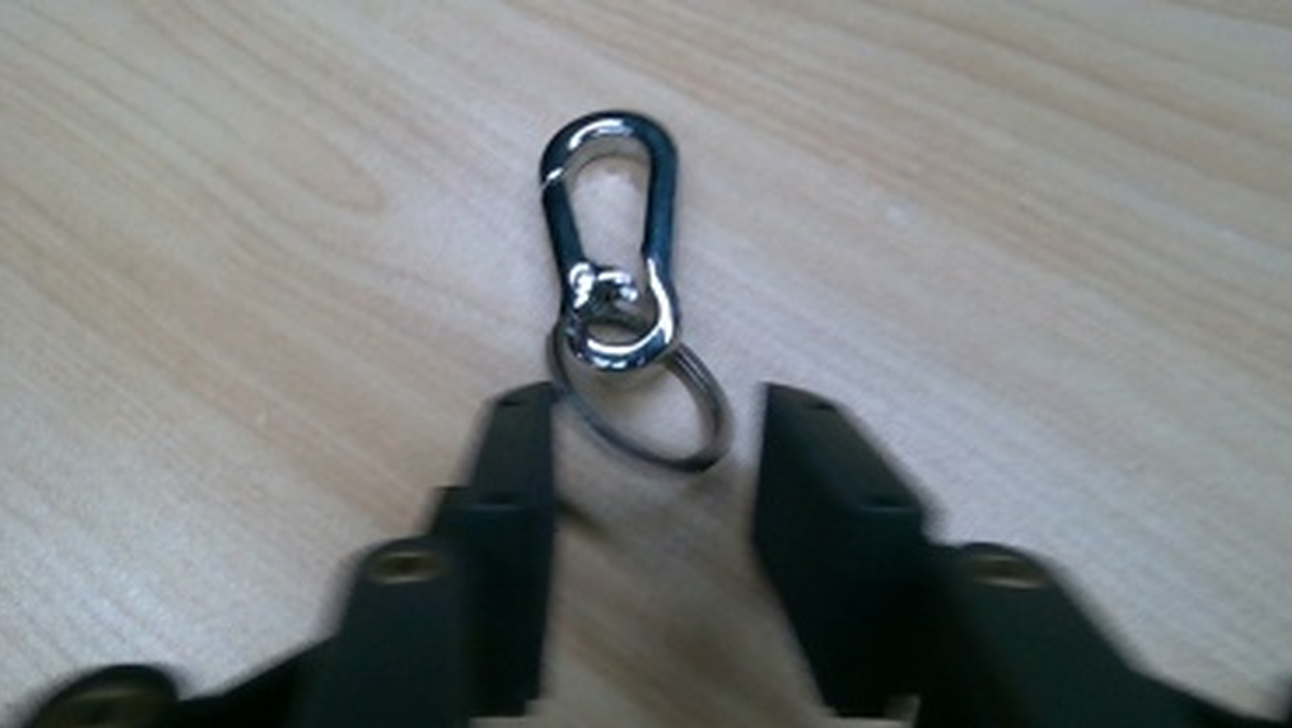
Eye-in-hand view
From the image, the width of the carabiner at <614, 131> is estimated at 1.9cm.
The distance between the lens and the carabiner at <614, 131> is 13.1cm.
